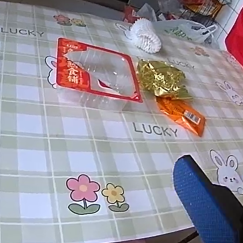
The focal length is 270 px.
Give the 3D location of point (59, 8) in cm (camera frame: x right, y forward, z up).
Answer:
(-43.9, 179.8, 83.1)

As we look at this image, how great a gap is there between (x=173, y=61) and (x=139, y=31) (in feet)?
0.406

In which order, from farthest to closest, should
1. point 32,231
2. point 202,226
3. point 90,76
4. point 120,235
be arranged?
point 90,76 > point 120,235 > point 32,231 > point 202,226

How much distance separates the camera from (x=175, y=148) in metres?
0.446

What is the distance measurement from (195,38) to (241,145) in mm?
1034

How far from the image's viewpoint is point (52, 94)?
0.411m

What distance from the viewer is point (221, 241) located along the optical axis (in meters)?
0.080

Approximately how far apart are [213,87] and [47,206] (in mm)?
546

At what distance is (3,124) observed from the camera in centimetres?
33.1

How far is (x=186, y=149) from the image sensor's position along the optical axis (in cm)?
45.5

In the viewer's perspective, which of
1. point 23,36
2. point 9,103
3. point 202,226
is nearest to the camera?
point 202,226

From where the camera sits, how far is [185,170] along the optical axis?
11.0cm

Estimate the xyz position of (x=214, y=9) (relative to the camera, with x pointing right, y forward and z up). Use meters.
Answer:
(0.669, 1.643, 0.725)

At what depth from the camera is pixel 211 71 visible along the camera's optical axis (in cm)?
75.1

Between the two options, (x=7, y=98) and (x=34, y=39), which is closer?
(x=7, y=98)

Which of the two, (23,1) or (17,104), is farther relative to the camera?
(23,1)

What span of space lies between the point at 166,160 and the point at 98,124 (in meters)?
0.122

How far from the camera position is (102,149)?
37.8 centimetres

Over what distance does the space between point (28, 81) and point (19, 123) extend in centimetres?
9.1

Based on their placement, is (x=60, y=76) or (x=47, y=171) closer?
(x=47, y=171)

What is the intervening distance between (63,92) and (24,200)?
0.203 metres

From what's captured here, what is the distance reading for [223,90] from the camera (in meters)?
0.696

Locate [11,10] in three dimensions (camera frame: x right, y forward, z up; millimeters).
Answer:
(-253, 551, 261)
